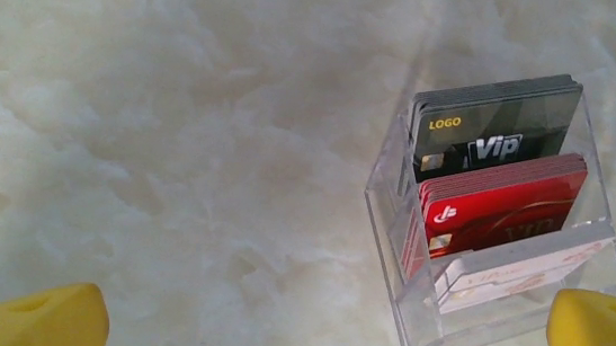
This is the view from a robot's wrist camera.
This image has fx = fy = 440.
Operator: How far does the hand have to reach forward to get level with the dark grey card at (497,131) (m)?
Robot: 0.119 meters.
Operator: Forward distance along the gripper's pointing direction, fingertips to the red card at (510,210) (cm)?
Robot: 10.5 centimeters.
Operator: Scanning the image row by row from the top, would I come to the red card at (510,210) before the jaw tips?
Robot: Yes.
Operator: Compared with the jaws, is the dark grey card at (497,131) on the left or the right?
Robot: Right.
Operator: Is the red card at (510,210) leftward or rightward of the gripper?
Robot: Right.
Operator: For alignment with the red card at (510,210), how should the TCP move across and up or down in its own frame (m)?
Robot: 0.086 meters right / 0.046 meters down.
